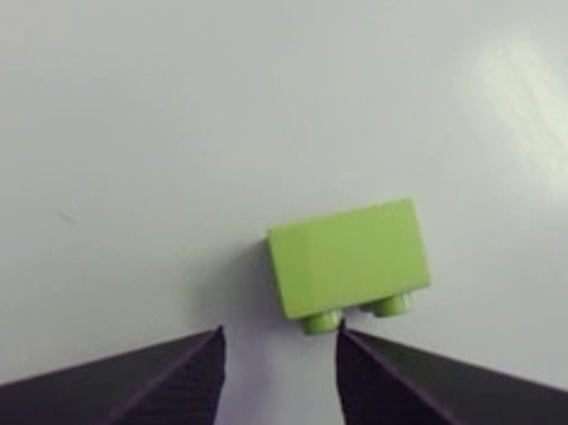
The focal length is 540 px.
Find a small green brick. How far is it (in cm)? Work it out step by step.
Location: (352, 259)
Edges: (277, 285), (424, 252)
Span in pixels = sqrt((424 - 277)^2 + (285 - 252)^2) = 151 px
Physical span ≈ 3.1 cm
Distance = focal length * physical span / span in pixels = 540 * 3.1 / 151 = 11.1 cm
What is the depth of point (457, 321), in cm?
13.8
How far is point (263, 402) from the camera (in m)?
0.134
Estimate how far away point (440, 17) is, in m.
0.150
